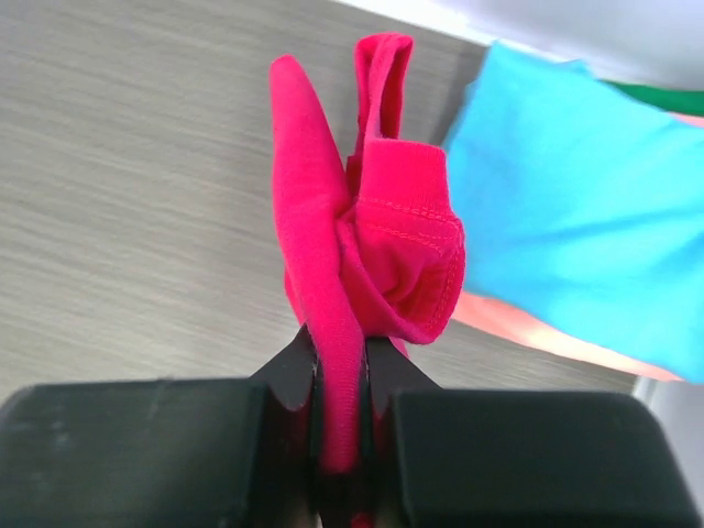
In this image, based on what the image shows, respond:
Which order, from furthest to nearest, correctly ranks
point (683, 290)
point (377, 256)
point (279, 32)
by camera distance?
point (279, 32)
point (683, 290)
point (377, 256)

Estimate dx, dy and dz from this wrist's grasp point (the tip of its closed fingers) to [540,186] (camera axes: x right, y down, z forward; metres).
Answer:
(0.151, -0.079, 0.190)

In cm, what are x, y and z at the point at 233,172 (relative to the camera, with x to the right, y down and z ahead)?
(-11.4, -8.7, 40.9)

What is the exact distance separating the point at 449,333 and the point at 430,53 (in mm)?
267

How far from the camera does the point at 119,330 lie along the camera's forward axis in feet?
1.357

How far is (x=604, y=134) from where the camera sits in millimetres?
335

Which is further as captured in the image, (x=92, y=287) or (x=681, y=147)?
(x=92, y=287)

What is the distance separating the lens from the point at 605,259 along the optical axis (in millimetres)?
330

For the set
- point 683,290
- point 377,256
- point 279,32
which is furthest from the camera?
point 279,32

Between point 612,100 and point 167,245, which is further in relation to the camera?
point 167,245

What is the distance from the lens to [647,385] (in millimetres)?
410

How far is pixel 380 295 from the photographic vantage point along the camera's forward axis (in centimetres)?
11.7

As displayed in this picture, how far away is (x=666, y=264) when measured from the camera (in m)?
0.327

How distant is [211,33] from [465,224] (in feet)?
0.986

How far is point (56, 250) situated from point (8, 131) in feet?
0.406

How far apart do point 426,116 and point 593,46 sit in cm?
15.8

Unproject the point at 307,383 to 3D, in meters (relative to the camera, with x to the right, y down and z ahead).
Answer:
(-0.009, 0.022, 0.081)

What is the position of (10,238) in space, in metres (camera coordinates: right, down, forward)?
(-0.334, -0.025, 0.414)

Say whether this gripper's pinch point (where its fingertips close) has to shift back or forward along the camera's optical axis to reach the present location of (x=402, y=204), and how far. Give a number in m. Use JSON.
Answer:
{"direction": "back", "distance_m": 0.032}

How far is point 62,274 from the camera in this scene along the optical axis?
0.414 meters

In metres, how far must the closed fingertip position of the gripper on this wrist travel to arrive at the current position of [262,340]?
0.281

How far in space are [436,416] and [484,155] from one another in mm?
342

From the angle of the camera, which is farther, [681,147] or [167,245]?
[167,245]

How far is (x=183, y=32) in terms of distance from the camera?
40.8 cm

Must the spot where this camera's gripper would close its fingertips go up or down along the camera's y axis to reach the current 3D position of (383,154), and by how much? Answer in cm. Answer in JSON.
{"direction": "up", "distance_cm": 4.8}

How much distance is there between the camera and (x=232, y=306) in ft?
1.349

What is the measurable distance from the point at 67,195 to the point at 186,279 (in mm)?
142
